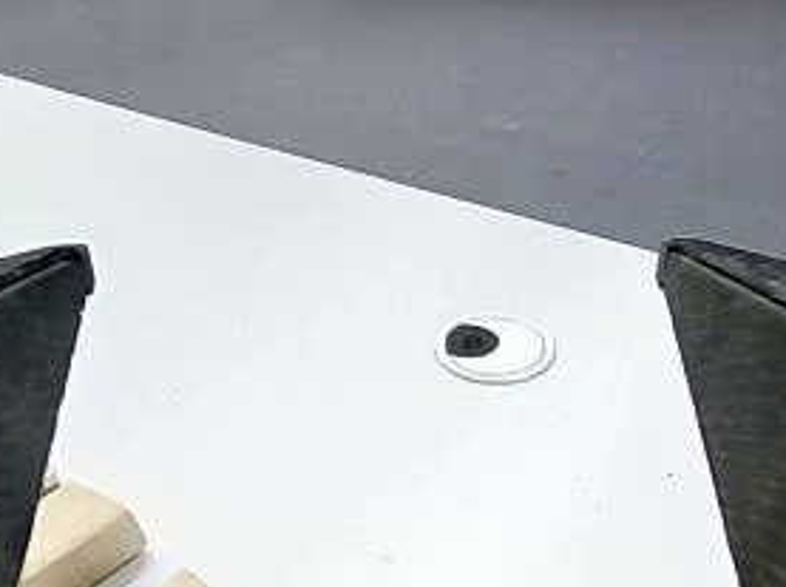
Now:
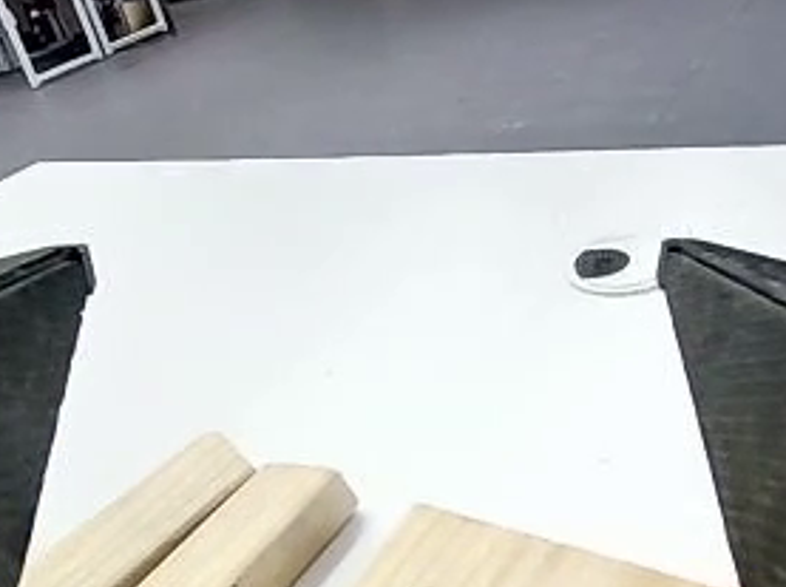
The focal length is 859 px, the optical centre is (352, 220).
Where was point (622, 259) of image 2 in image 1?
[492, 342]
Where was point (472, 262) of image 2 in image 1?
[356, 307]
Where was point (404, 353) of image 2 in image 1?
[256, 388]
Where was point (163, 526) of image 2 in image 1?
out of view
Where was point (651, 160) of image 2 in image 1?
[561, 243]
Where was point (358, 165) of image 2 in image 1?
[294, 168]
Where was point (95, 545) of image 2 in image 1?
out of view
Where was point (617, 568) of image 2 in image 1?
out of view
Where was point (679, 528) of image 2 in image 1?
out of view
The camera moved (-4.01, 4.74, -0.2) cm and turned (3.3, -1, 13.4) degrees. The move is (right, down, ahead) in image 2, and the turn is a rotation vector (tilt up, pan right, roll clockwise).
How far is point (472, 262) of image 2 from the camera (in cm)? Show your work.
Same point in image 1: (356, 307)
Lens distortion: small
Without the rotation = (356, 307) rotated by (-3.3, 1, -13.4) degrees = (397, 352)
Shift in y = 352 − 262 = 90 px
Pixels from centre = 352 − 220 = 132 px
Depth = (focal length × move down − pixels from centre × move ahead) ÷ shift = (859 × 4.74 − 132 × (-0.2)) ÷ 90 = (4071.66 − (-26.4)) ÷ 90 = 4098.06 ÷ 90 = 45.5 cm
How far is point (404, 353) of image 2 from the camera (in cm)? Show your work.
Same point in image 1: (256, 388)
Lens distortion: small
Without the rotation = (256, 388) rotated by (-3.3, 1, -13.4) degrees = (318, 456)
Shift in y = 456 − 353 = 103 px
Pixels from centre = 456 − 220 = 236 px
Depth = (focal length × move down − pixels from centre × move ahead) ÷ shift = (859 × 4.74 − 236 × (-0.2)) ÷ 103 = (4071.66 − (-47.2)) ÷ 103 = 4118.86 ÷ 103 = 40.0 cm
